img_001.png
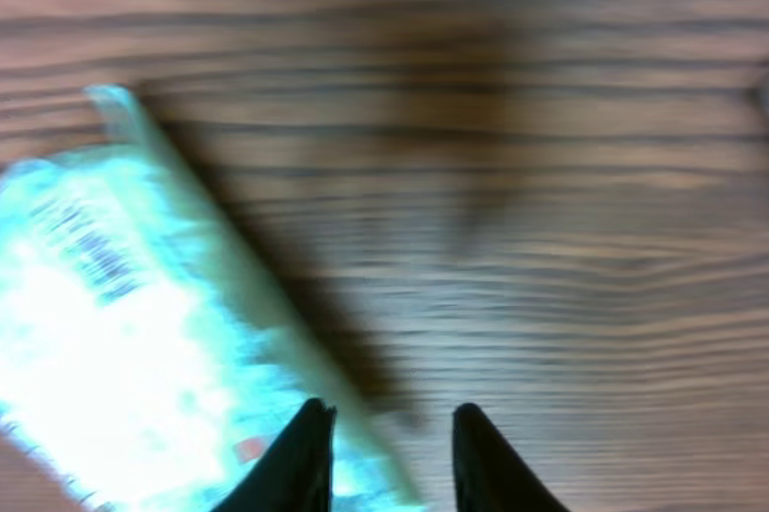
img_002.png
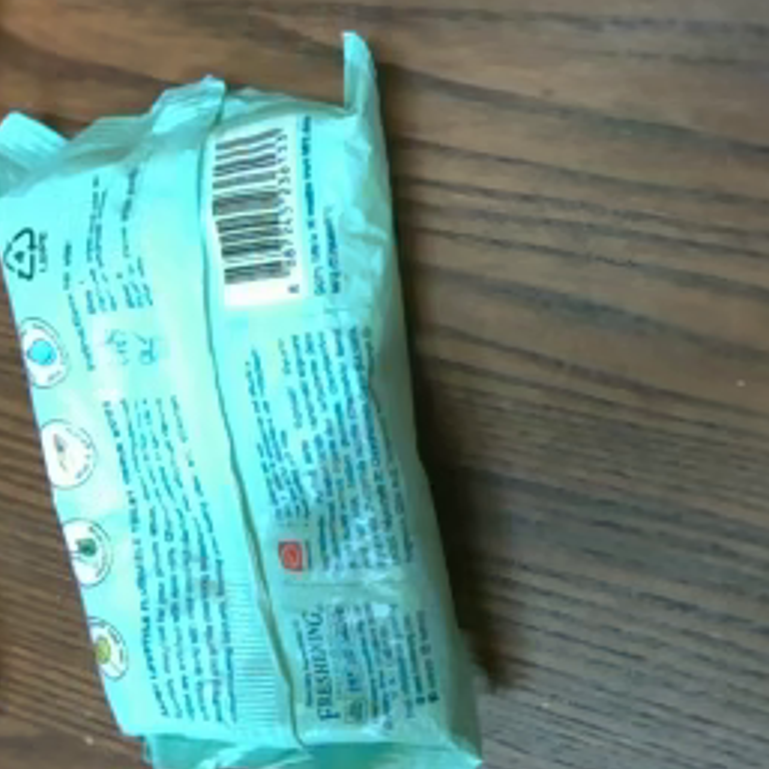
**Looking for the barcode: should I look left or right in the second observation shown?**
Left

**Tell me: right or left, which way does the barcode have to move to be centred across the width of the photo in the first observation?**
Right

